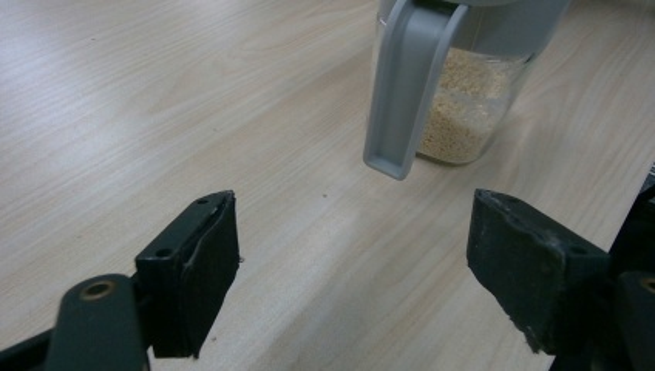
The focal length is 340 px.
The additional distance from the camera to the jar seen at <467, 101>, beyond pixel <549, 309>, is 8.3 cm.
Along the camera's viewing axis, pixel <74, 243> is 15.6 cm out.
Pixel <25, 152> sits 19.1 cm from the camera.
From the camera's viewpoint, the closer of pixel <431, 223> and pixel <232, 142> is pixel <431, 223>.
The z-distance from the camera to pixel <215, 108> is 21.4 cm.
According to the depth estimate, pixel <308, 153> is 19.1 cm from the camera.
